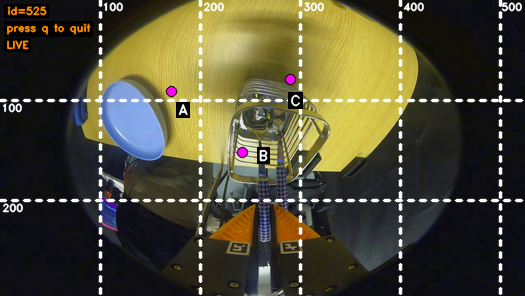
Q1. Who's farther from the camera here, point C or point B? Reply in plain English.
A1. Point B, it's more distant.

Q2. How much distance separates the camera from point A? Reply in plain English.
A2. It's 14.8 centimetres away.

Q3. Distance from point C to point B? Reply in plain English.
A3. I get 17.5 centimetres.

